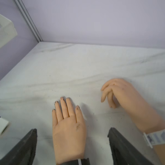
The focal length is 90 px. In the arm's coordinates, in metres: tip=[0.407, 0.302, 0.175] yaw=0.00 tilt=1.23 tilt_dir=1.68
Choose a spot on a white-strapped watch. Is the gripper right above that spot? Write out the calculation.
White-strapped watch: pixel (164, 137)
Spot straight below the gripper: (92, 154)
Gap right in the picture ~ 0.116 m
Gap up in the picture ~ 0.009 m
Picture right, in the arm's axes = (cos(yaw), sin(yaw)) = (cos(0.00), sin(0.00)) = (1.000, 0.000)
Picture up, in the arm's axes = (-sin(yaw), cos(yaw)) = (0.000, 1.000)
Move = gap right * picture right + gap up * picture up = 0.116 * (1.000, 0.000) + 0.009 * (0.000, 1.000) = (0.116, 0.009) m
Goal = tip + move = (0.407, 0.302) + (0.116, 0.009) = (0.523, 0.311) m
Distance to move = sqrt(0.116**2 + 0.009**2) = 0.116 m
Lined up (within 0.02 m)? 0.116 >= 0.02, so no
